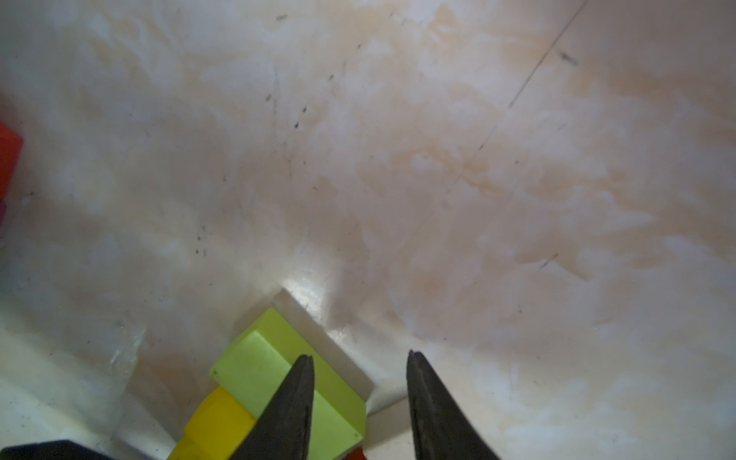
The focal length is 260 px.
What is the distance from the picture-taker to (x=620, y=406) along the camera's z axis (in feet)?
0.356

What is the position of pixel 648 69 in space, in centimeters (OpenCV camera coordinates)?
(9.1, -4.4, 8.1)

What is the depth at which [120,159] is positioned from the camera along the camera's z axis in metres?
0.101

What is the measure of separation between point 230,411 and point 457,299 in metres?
0.101

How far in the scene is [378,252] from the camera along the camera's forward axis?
101 millimetres

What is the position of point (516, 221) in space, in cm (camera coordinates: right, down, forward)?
(5.8, 0.0, 9.4)

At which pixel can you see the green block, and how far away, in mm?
(255, 358), 99 mm

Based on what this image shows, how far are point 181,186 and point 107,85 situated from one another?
4.2 centimetres

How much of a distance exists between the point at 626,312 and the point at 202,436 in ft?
0.566

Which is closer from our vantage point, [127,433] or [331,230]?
[331,230]

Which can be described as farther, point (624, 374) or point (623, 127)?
point (624, 374)

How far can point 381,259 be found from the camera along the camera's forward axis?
0.102 m

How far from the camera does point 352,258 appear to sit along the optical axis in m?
0.103

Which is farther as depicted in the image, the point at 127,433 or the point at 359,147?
the point at 127,433

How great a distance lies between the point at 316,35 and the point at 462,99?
0.172 feet

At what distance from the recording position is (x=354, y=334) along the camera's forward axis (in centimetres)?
11.0

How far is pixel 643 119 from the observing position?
8.4cm

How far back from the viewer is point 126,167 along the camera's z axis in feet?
0.332
